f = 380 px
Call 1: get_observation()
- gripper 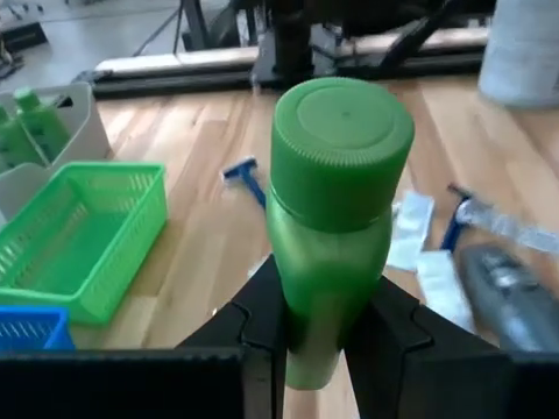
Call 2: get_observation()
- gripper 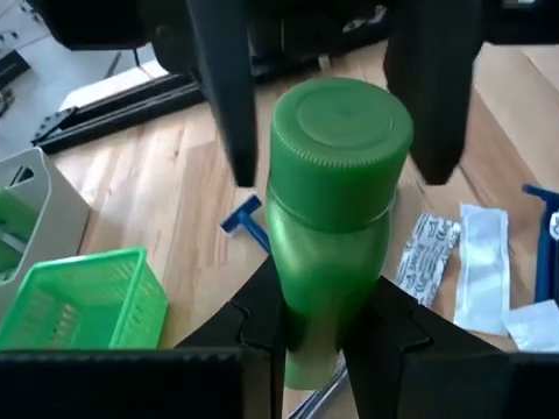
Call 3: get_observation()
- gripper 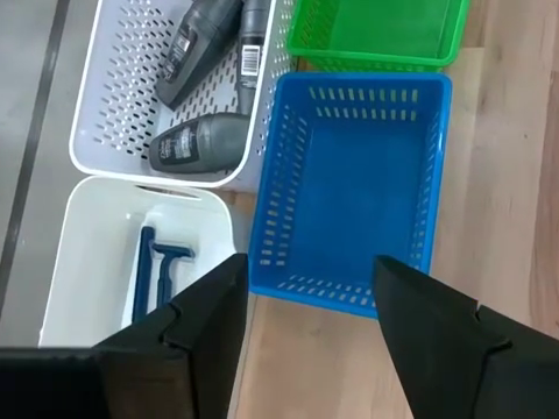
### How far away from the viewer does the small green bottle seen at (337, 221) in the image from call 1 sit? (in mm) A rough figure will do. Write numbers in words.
Sixty-three millimetres.

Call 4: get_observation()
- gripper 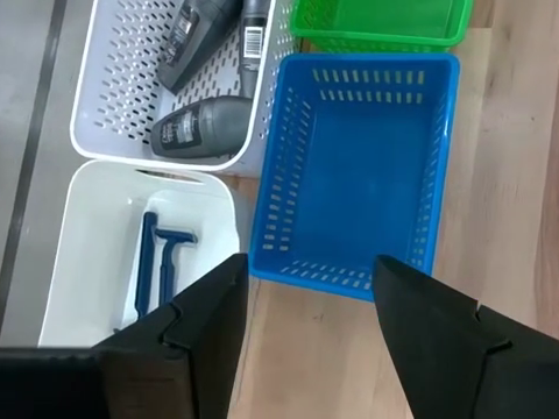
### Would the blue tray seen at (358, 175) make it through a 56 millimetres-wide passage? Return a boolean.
False

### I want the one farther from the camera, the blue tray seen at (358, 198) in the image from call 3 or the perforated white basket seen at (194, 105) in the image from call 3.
The perforated white basket.

